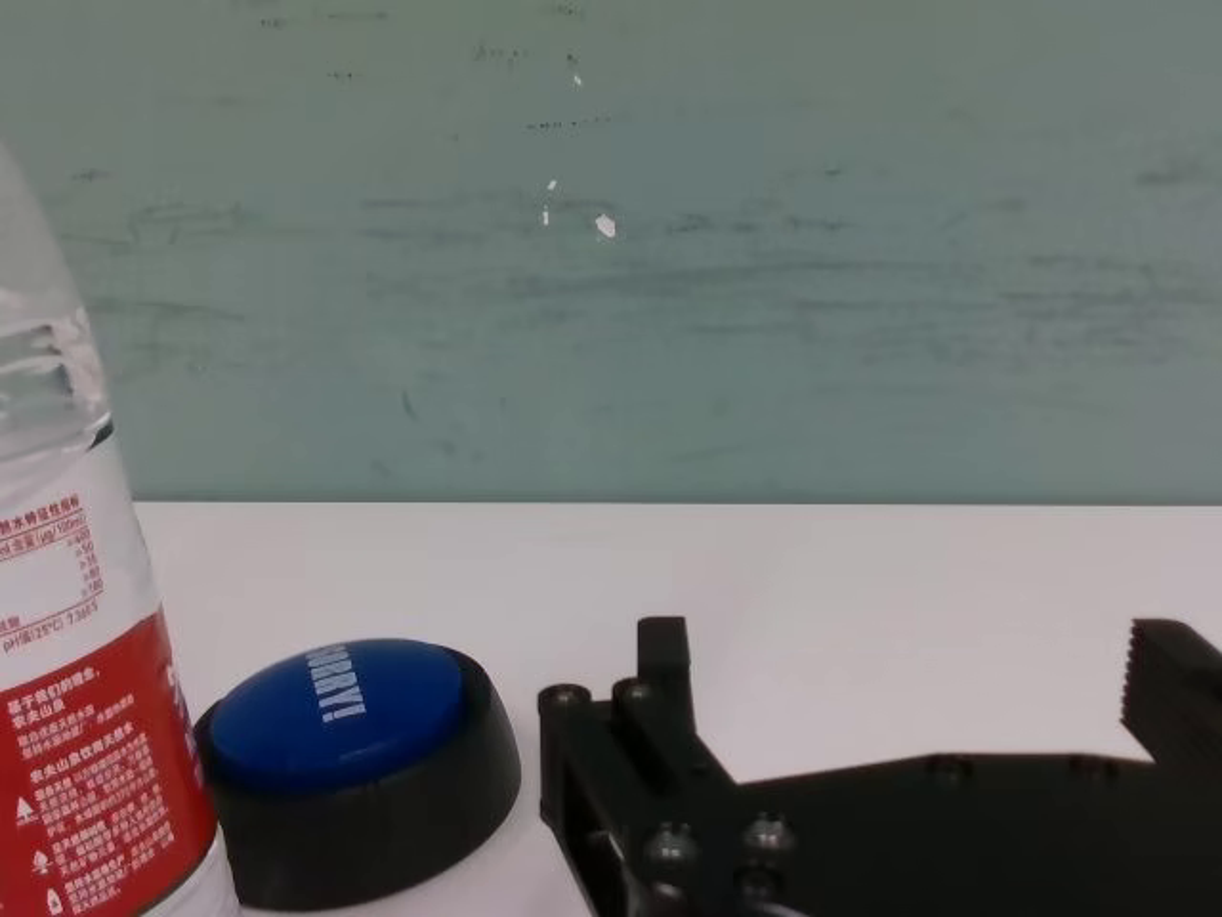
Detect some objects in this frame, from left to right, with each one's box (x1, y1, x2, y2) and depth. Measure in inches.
1. plastic water bottle: [0, 145, 239, 917], 8.5 in
2. blue push button: [210, 640, 464, 793], 11.3 in

